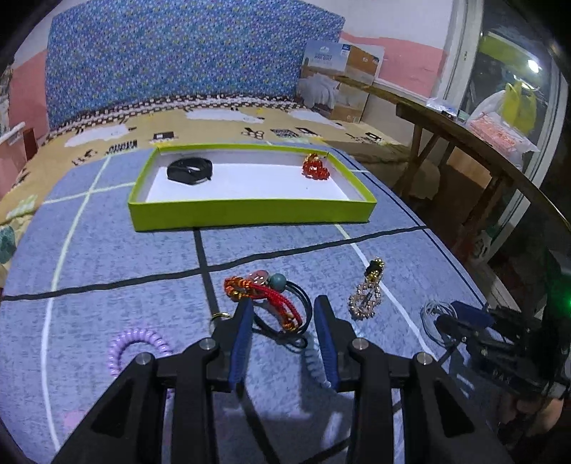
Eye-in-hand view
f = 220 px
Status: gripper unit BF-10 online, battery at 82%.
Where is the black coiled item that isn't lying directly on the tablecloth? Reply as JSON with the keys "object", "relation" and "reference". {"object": "black coiled item", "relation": "in", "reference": "green-rimmed tray"}
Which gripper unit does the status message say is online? BF-10
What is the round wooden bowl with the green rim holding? The green-rimmed container isn't a round wooden bowl; it's a rectangular tray with a white inside, holding a black coiled item and a small red one.
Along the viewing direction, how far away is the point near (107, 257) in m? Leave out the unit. 0.156
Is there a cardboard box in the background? Yes, a cardboard box sits in the background behind the table.
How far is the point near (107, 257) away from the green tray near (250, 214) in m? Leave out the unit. 0.148
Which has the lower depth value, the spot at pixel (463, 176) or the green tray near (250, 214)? green tray near (250, 214)
